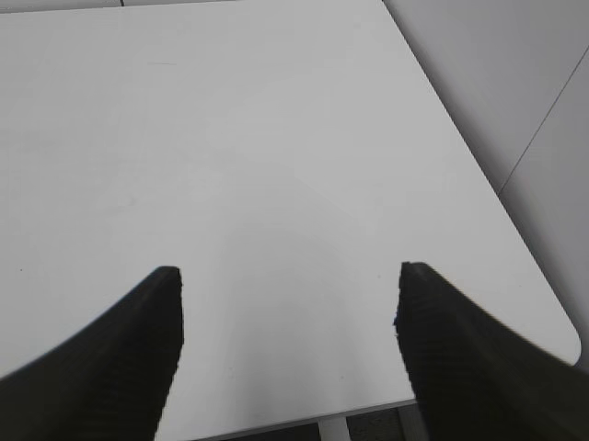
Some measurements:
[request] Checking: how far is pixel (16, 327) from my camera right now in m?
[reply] 0.353m.
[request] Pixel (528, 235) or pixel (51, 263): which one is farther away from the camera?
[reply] Pixel (528, 235).
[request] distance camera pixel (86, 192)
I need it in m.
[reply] 0.437m.
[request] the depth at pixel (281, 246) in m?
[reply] 0.408m.
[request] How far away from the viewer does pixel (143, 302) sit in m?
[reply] 0.095m.
